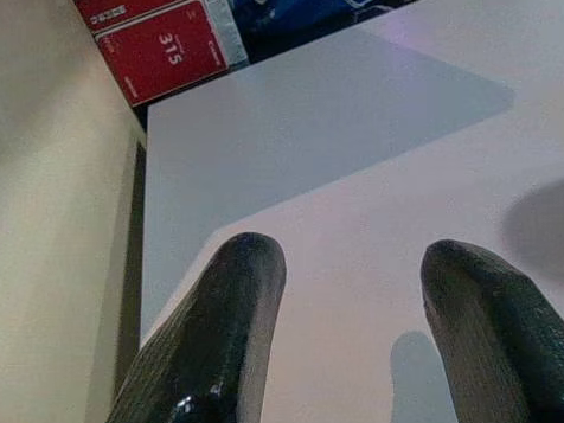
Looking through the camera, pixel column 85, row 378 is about 27.4 cm away.
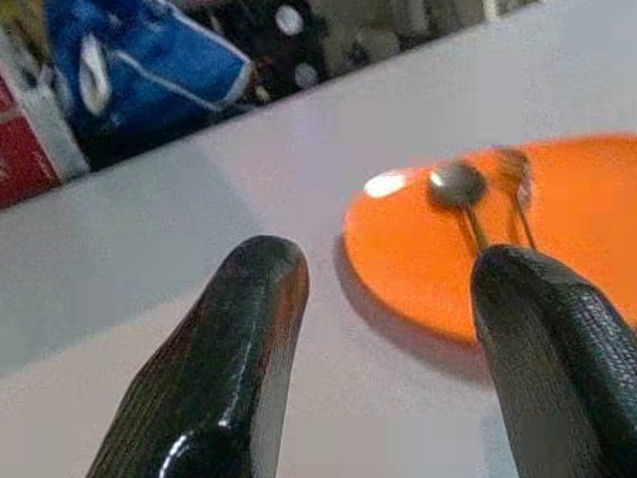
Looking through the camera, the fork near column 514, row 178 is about 40.7 cm away.
